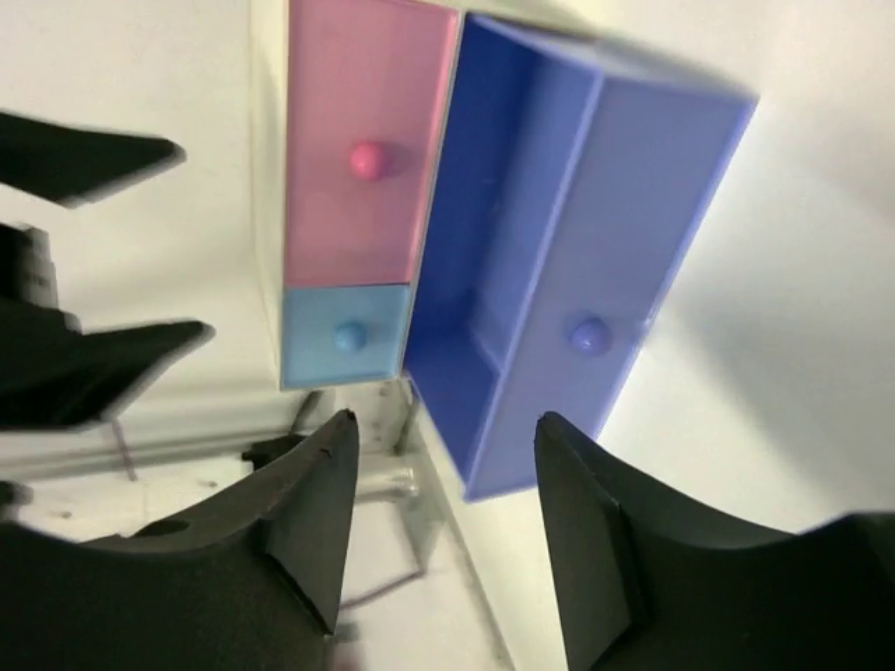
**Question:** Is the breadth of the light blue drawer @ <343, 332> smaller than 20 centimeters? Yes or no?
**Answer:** Yes

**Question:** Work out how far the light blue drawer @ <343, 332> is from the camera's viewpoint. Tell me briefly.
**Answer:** About 34.1 centimeters.

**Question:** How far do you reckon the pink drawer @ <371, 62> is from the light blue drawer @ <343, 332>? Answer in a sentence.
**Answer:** That's roughly 15.4 centimeters.

